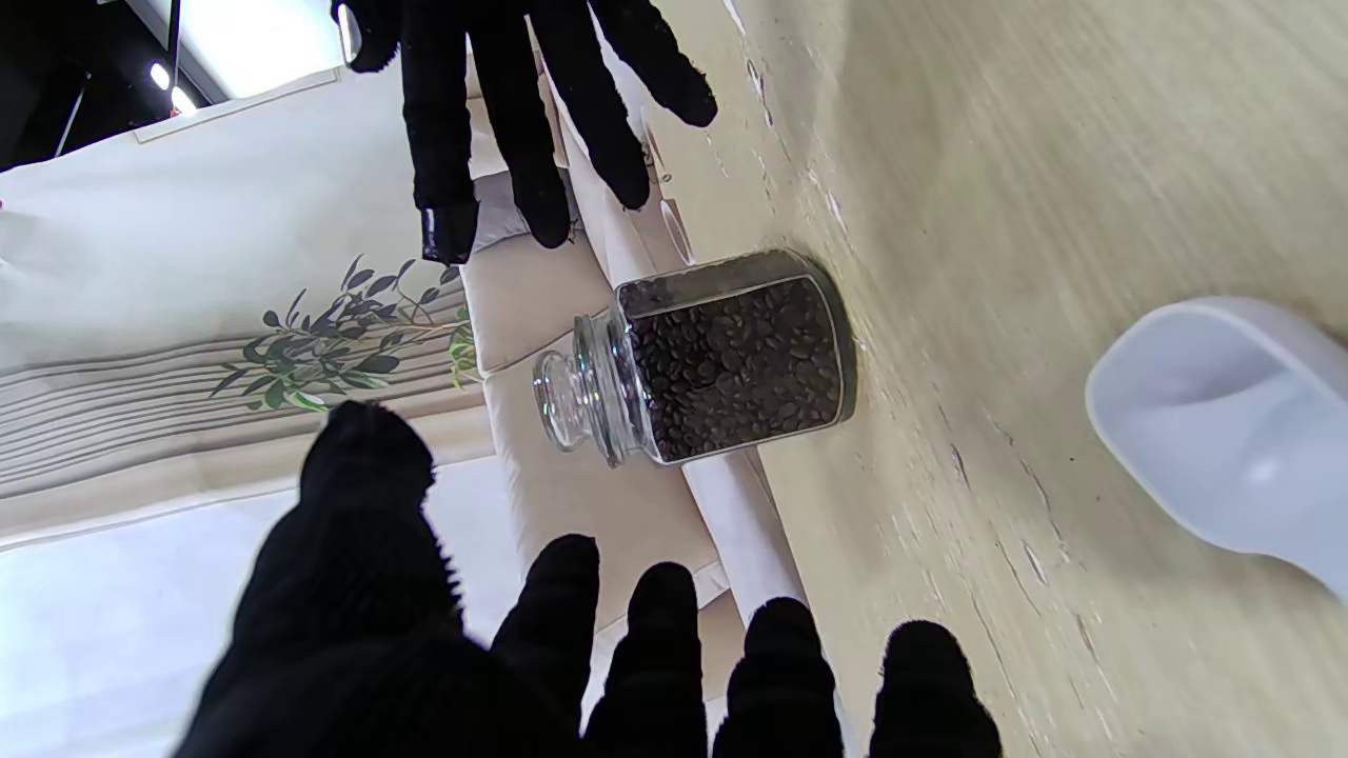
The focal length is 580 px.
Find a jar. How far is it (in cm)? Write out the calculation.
Location: (726, 358)
Edges: (672, 271), (715, 455)
Apparent size = sqrt((715 - 672)^2 + (455 - 271)^2) = 189 px
True size ≈ 10.9 cm
Distance from the camera = focal length * true size / apparent size = 580 * 10.9 / 189 = 33.4 cm
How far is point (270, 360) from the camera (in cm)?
78.9
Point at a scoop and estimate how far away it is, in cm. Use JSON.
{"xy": [1231, 421], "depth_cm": 10.7}
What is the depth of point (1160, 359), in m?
0.113
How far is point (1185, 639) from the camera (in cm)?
15.1
